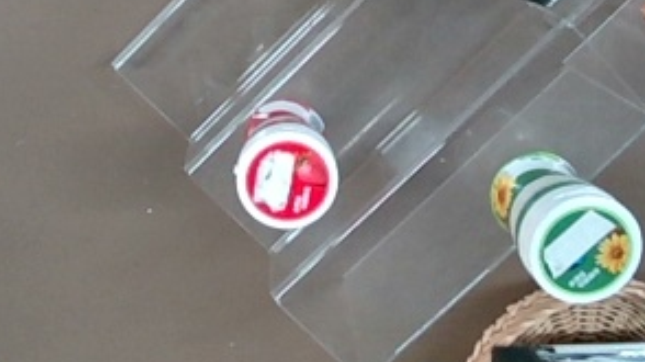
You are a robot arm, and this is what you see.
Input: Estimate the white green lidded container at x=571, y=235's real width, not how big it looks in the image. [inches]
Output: 1.9in
